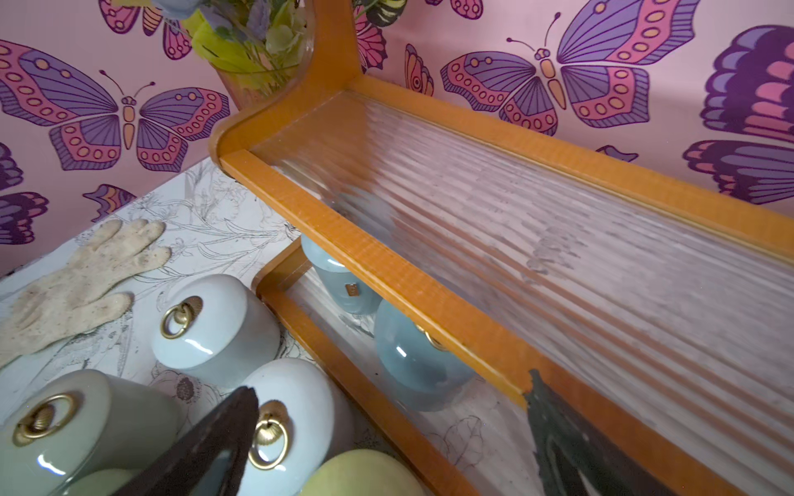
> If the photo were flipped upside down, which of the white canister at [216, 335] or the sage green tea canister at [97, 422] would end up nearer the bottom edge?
the white canister
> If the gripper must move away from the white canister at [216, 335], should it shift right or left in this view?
right
